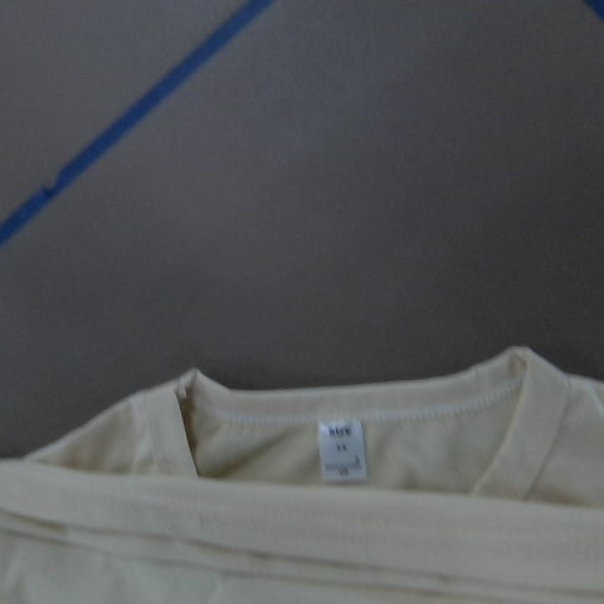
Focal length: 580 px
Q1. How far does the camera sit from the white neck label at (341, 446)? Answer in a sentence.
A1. Measured from the camera, the white neck label at (341, 446) is 271 mm away.

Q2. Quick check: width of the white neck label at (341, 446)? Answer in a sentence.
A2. Width-wise, the white neck label at (341, 446) comes in at 20 mm.

